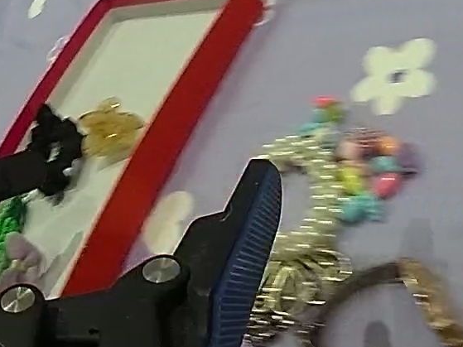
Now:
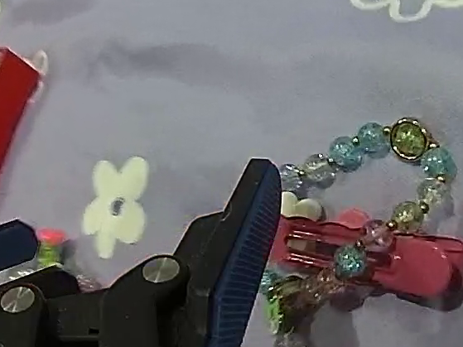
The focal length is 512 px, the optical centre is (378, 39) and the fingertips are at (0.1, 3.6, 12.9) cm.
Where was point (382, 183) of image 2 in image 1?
out of view
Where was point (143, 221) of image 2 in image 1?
[433, 82]
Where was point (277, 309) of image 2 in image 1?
out of view
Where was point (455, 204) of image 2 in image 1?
out of view
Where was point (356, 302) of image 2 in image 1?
out of view
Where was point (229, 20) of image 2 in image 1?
out of view
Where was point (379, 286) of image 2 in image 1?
out of view
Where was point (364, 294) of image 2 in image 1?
out of view
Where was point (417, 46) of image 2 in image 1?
out of view
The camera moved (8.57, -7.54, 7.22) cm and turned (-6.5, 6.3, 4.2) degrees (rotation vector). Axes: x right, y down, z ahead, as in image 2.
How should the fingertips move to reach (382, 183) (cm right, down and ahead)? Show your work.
Match in image 1: out of view, so can't triangulate
Depth by eye: about 13.9 cm
Right of the camera = (x - centre x) * depth / focal length = (382 - 378) * 13.9 / 512 = 0.1 cm
Down from the camera = (y - centre y) * depth / focal length = (183 - 39) * 13.9 / 512 = 3.9 cm
Offset = (right, down, depth) - fingertips = (0.1, 3.9, 13.9) - (0.1, 3.6, 12.9) = (0.0, 0.3, 1.0) cm
Between the fingers? maybe
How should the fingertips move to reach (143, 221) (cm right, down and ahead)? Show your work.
Match in image 1: (433, 82)
Lens distortion: too large to triangulate
Depth by eye: about 16.5 cm
Right of the camera: about -8.6 cm
Down from the camera: about 6.7 cm
Offset = (right, down, depth) - fingertips = (-8.6, 6.7, 16.5) - (0.1, 3.6, 12.9) = (-8.7, 3.1, 3.6) cm
Between the fingers? no
